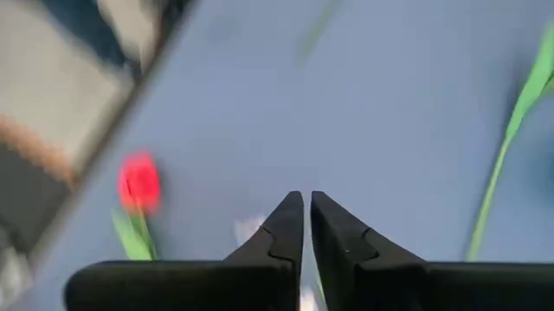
From the hand's current position, the red bud at [141, 180] is to the left.
In camera coordinates, the red bud at [141, 180] has a depth of 27 cm.
